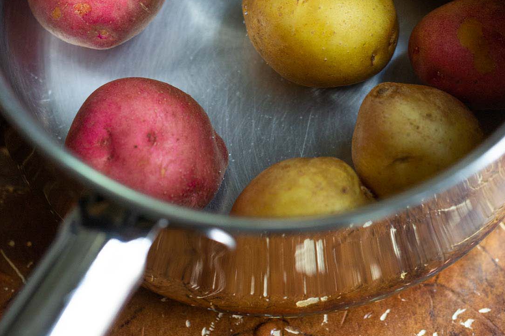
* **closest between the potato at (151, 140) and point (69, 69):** the potato at (151, 140)
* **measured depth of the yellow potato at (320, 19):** 13.6 in
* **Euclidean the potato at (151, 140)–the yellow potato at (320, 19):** 2.9 in
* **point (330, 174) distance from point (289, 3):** 2.6 in
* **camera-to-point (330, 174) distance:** 12.8 in
